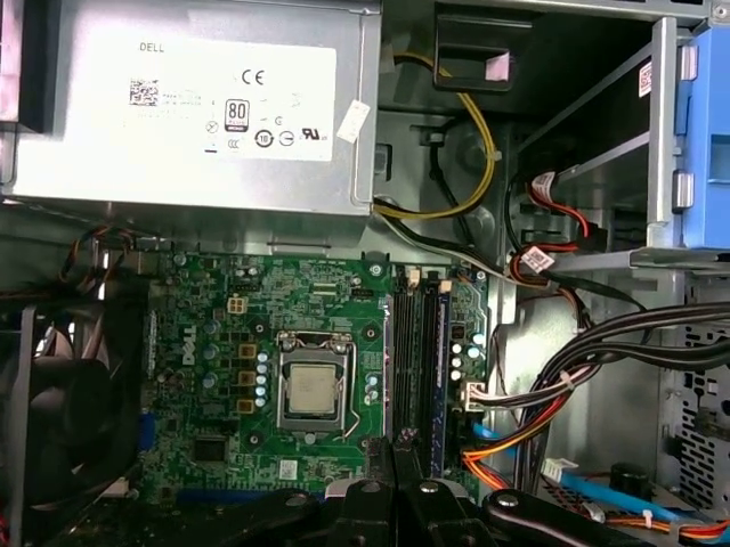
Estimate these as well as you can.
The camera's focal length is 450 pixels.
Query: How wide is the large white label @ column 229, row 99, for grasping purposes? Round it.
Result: Probably around 4 cm.
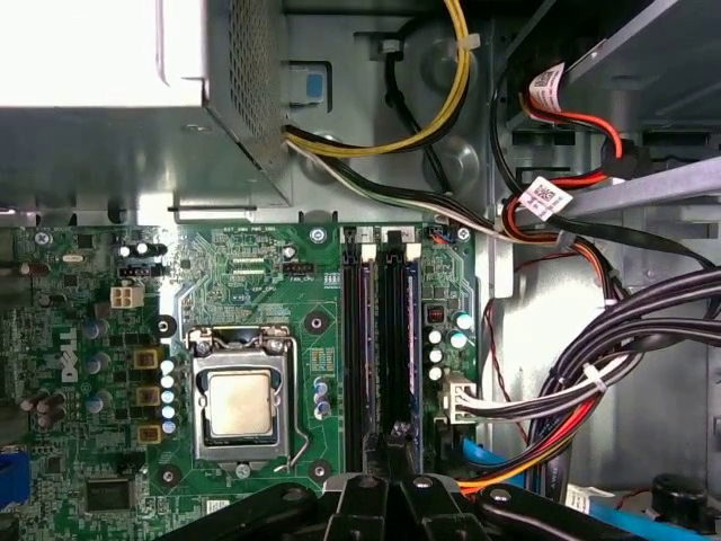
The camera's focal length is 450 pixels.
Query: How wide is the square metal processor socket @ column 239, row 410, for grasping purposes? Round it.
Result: Probably around 3 cm.
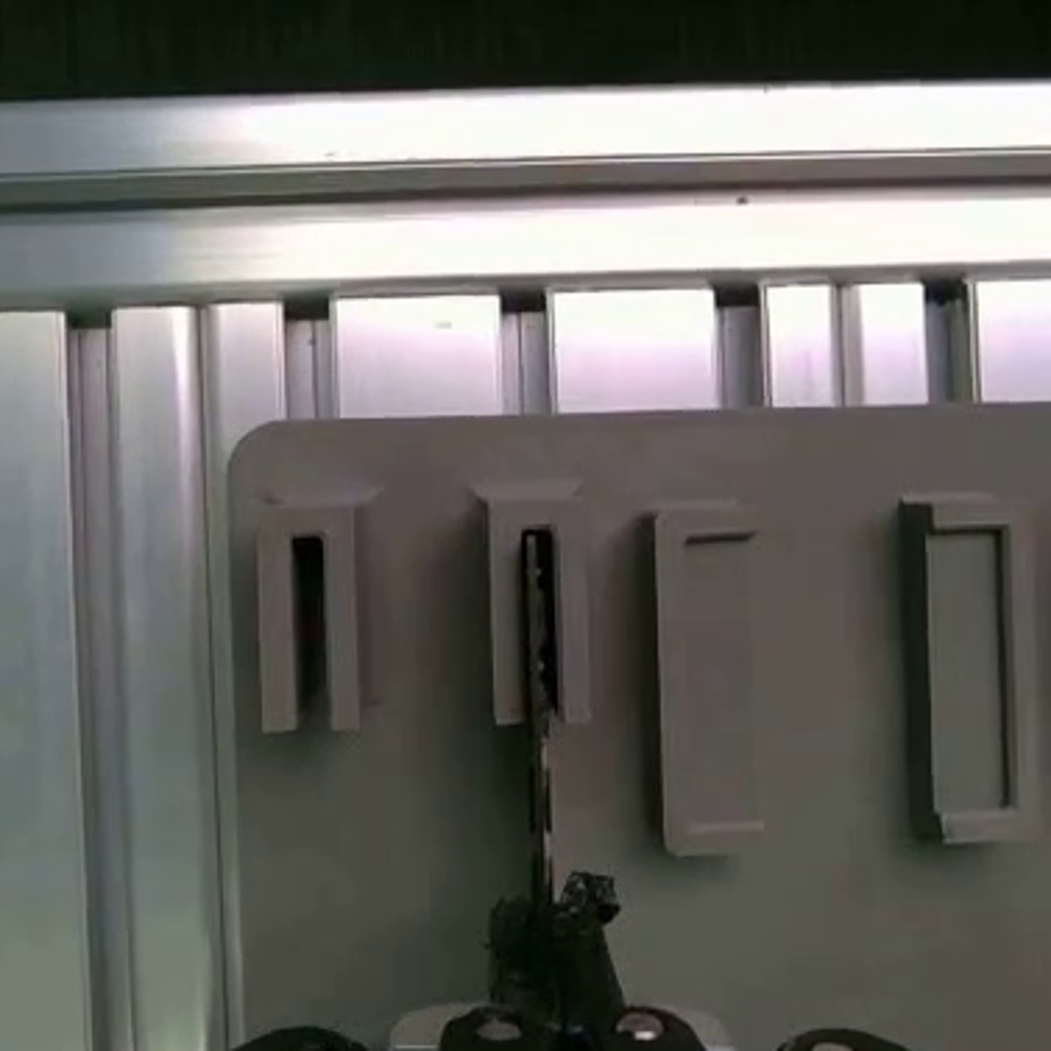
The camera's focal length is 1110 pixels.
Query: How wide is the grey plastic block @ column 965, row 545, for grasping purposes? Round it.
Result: Probably around 2 cm.
